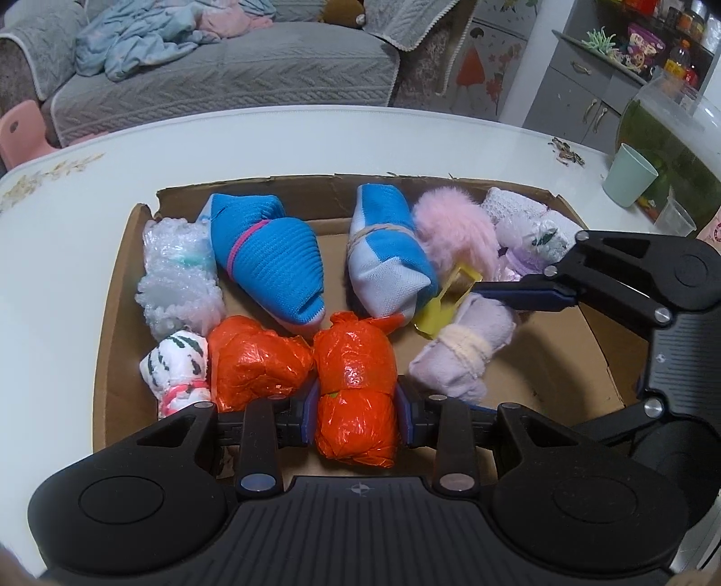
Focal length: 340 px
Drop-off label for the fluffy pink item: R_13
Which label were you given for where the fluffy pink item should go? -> The fluffy pink item should go to R_13.
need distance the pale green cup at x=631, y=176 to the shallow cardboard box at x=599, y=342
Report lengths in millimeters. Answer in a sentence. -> The distance is about 327 mm.
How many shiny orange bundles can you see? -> I can see two shiny orange bundles.
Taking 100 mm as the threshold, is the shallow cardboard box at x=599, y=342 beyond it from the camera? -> yes
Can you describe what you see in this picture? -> A cardboard box of small wrapped bundles sits on a white table, with black grippers reaching into it and a grey sofa in the background.
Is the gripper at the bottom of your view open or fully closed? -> Open, around a wrapped bundle.
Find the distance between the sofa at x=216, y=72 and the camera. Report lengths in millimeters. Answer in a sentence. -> It's roughly 746 mm from the lens.
